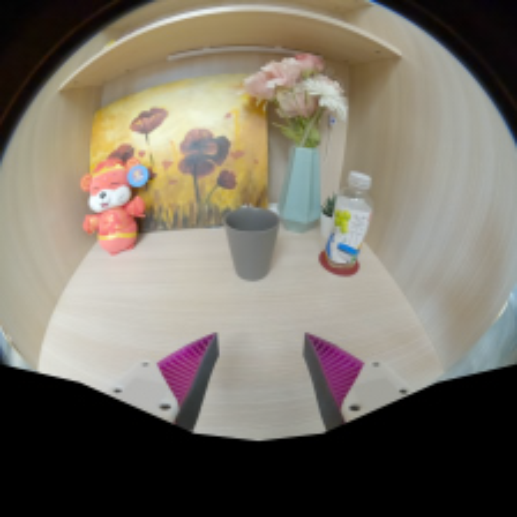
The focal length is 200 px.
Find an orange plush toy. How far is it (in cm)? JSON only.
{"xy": [109, 183], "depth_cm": 32.3}
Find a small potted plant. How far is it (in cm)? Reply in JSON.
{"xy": [326, 208], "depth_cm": 44.1}
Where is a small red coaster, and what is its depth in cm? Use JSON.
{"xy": [340, 271], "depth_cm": 36.5}
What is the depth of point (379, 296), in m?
0.320
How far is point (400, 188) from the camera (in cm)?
30.7
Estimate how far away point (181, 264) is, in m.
0.383
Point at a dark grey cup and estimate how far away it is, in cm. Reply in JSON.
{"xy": [252, 236], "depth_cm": 27.9}
